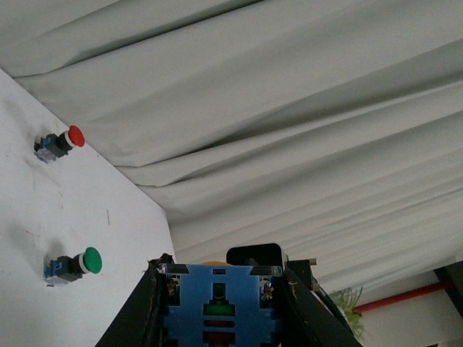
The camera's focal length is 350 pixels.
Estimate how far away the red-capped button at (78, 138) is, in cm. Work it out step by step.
Real span ≈ 3.4 cm
Edges: (69, 128), (84, 144)
Span in pixels = √((84 − 69)² + (144 − 128)²) = 22 px
Depth = focal length × real span ÷ span in pixels = 350 × 3.4 ÷ 22 = 54.1 cm
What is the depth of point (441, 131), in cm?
93.3
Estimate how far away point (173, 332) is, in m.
0.085
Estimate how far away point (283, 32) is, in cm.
56.3
